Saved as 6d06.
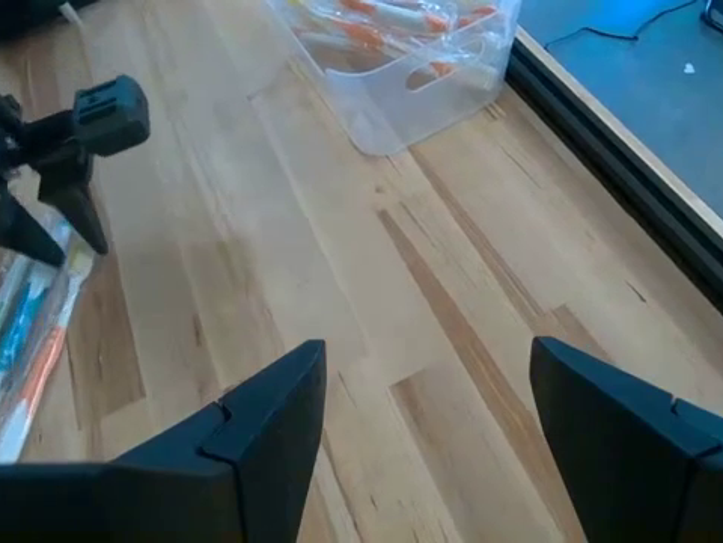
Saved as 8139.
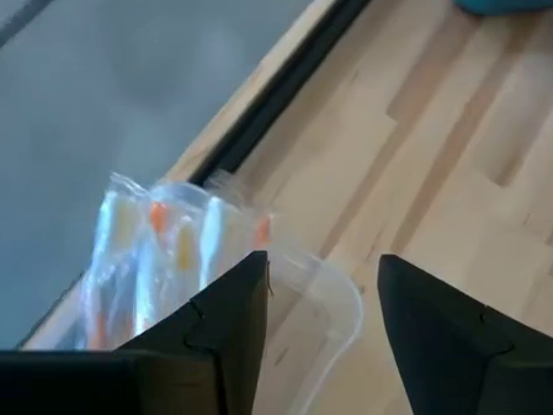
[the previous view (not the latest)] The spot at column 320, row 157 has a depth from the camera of 0.368 metres.
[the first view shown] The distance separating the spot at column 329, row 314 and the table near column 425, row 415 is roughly 0.086 metres.
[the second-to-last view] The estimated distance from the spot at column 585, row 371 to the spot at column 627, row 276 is 0.230 metres.
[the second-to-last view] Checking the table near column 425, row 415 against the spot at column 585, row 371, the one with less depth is the spot at column 585, row 371.
